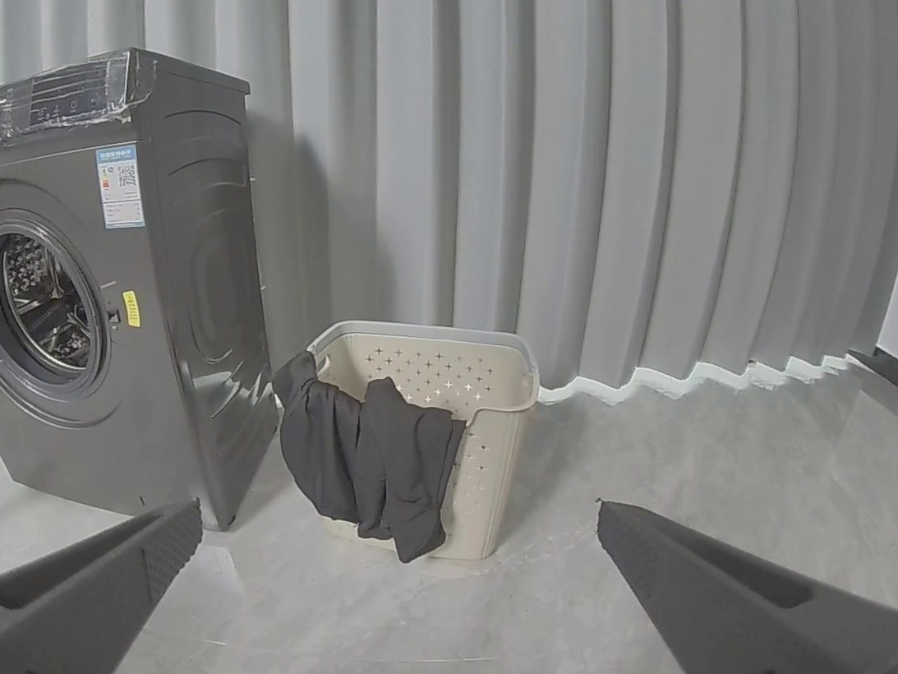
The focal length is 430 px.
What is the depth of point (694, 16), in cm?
84.9
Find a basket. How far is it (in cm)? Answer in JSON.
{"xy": [480, 378], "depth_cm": 81.7}
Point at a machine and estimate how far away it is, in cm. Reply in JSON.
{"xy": [85, 260], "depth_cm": 56.4}
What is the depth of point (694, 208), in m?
1.014
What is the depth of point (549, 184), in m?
1.030
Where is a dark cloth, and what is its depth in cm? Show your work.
Position in the image: (375, 461)
Edge pixels: (284, 408), (444, 497)
Span in pixels = √((444 - 284)² + (497 - 408)²) = 183 px
True span ≈ 27.0 cm
Distance from the camera = focal length · true span / span in pixels = 430 · 27.0 / 183 = 63.4 cm
